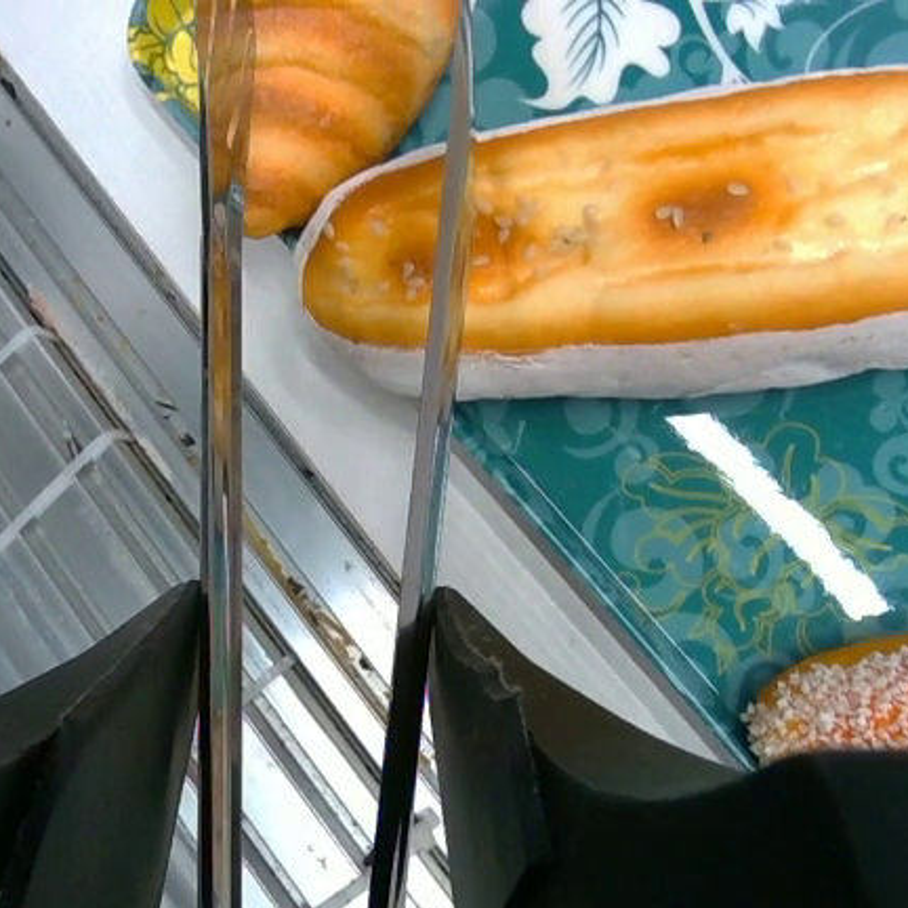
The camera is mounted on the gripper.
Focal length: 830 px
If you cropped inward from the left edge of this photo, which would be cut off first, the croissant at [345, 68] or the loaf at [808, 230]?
The croissant

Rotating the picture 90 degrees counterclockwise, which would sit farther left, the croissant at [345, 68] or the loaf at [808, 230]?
The croissant

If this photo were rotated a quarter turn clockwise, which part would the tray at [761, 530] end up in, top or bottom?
Bottom

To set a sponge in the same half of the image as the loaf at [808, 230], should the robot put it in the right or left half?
Right

